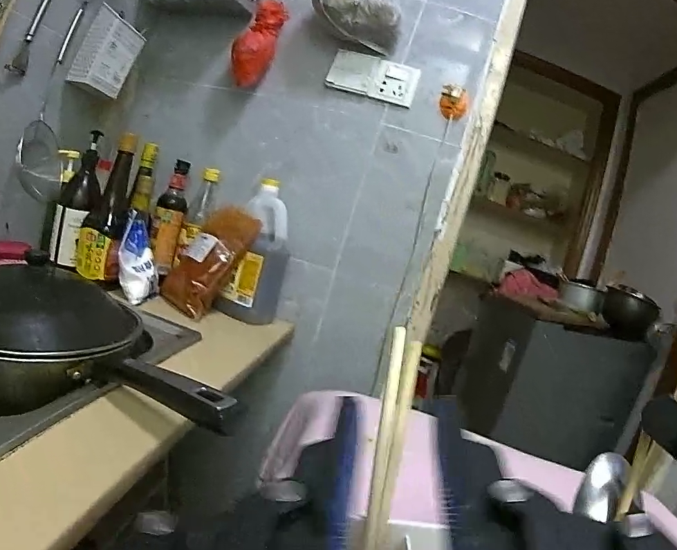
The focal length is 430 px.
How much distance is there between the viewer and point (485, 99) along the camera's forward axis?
0.76 m

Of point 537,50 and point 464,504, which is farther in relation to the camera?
point 537,50

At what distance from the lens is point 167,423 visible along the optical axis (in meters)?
0.36

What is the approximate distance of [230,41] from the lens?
79.9cm

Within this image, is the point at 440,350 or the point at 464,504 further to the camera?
the point at 440,350

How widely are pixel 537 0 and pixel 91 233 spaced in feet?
6.57

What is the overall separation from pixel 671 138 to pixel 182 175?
1760 mm

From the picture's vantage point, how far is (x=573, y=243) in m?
1.89

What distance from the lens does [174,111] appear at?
0.83 metres

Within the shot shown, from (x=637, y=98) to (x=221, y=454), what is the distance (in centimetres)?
231.4

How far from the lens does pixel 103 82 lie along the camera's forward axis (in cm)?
66.6

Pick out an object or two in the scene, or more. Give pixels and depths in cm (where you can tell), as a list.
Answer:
- black wok [24,333]
- open doorway [584,250]: 184.7 cm

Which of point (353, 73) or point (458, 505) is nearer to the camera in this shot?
point (458, 505)

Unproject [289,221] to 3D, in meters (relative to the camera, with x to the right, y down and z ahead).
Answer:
(-0.096, -0.104, 0.816)

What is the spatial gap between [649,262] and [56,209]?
5.949 feet

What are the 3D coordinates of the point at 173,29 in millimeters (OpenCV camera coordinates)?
(-395, -565, 810)

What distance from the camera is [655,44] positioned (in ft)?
4.27

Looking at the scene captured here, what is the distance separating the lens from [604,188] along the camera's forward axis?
179.3 cm
